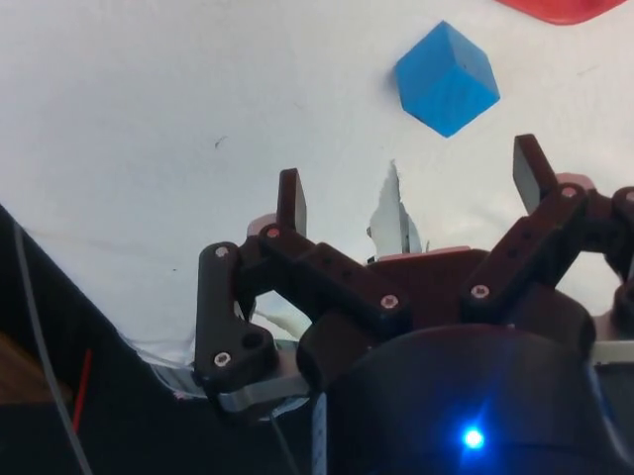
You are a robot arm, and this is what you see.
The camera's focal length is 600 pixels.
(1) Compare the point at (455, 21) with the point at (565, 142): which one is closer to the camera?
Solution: point at (455, 21)
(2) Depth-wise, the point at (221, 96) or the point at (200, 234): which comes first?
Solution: point at (221, 96)
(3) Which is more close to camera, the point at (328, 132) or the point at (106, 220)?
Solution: point at (328, 132)
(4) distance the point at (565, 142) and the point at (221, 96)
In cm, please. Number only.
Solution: 29.7
